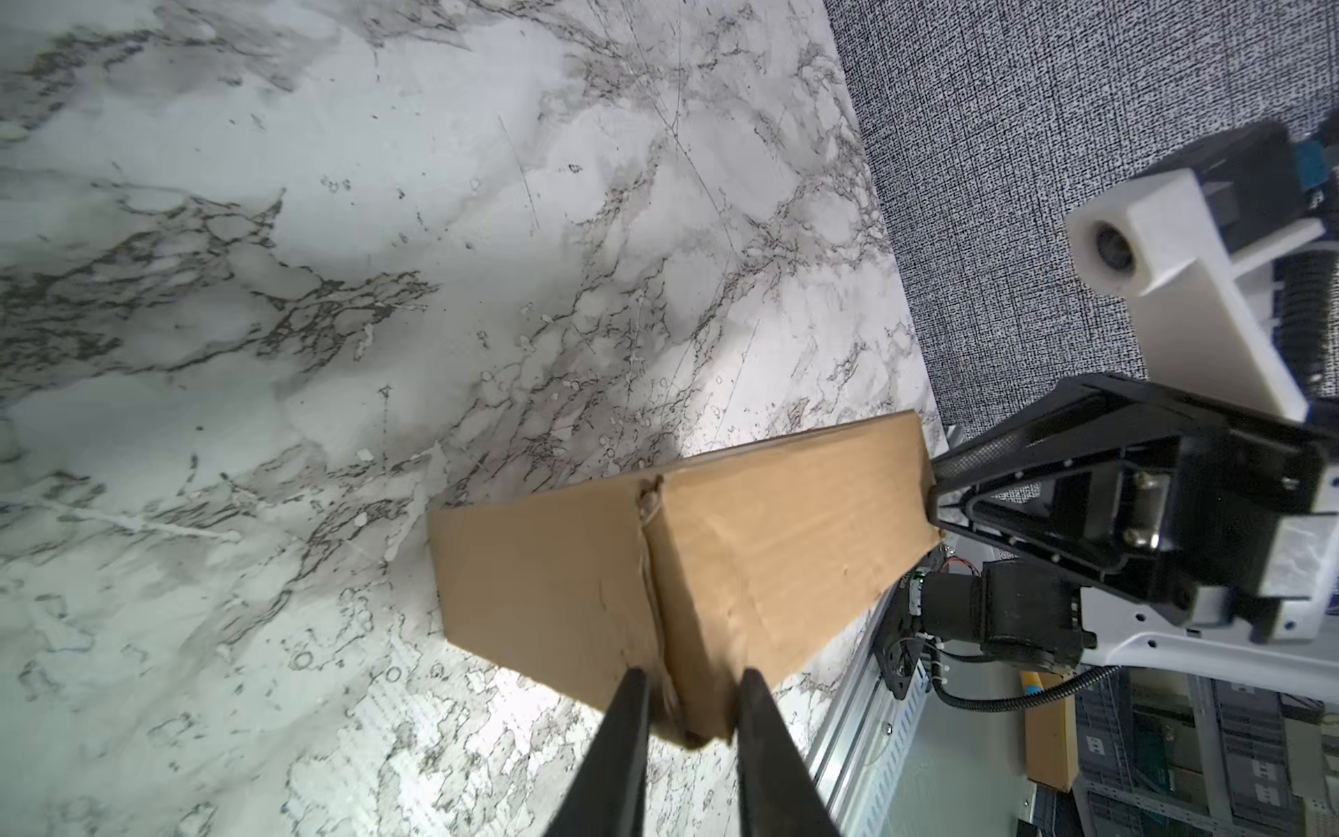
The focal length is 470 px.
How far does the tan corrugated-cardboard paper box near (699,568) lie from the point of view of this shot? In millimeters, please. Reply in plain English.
The camera is separated from the tan corrugated-cardboard paper box near (699,568) by 88 mm.
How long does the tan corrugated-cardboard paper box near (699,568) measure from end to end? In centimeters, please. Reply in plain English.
The actual length of the tan corrugated-cardboard paper box near (699,568) is close to 16.6 cm.
